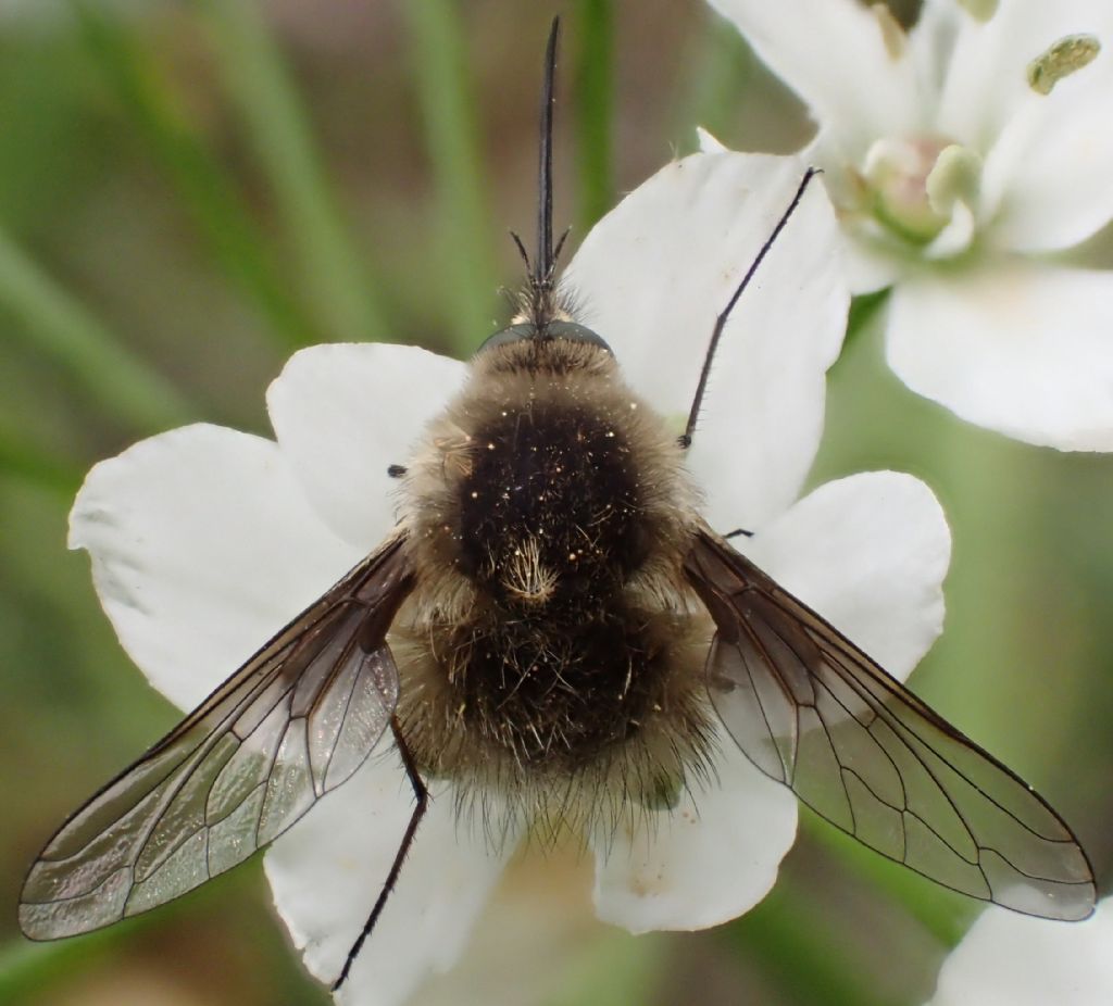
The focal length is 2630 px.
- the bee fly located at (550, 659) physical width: 2.1 centimeters
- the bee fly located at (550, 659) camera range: 5.7 centimeters
